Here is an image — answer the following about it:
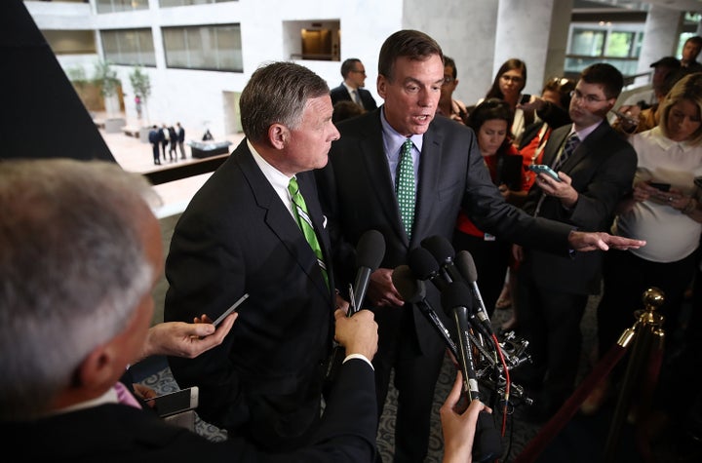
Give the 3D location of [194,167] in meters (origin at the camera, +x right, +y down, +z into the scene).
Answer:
(-1.02, -0.42, 3.01)

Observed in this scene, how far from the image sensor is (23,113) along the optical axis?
6.70ft

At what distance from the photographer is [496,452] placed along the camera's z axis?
0.99 meters

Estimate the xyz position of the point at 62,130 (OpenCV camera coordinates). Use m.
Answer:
(-1.33, -0.47, 2.14)

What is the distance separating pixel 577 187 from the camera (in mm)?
2316

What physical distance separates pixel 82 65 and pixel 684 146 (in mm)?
30462

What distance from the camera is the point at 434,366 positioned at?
6.97 ft

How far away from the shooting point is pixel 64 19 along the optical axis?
2597 centimetres

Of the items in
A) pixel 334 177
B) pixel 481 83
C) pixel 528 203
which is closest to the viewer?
pixel 334 177

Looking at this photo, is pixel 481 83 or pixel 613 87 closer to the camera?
pixel 613 87

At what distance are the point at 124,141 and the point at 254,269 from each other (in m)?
25.6

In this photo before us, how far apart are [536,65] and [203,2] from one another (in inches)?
576

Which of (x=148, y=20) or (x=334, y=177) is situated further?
(x=148, y=20)

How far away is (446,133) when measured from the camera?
6.71 ft

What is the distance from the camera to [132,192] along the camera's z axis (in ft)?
2.12

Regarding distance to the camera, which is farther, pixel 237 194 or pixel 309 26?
pixel 309 26

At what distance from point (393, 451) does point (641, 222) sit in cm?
180

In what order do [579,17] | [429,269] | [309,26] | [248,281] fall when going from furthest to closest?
[579,17] → [309,26] → [248,281] → [429,269]

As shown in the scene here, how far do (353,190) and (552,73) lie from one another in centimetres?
781

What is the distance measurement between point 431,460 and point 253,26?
47.5 ft

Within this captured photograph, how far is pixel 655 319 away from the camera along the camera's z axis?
1.96 metres

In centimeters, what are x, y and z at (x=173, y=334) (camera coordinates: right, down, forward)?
(-49, 28, 127)

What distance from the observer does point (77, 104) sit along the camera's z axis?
2.21 metres
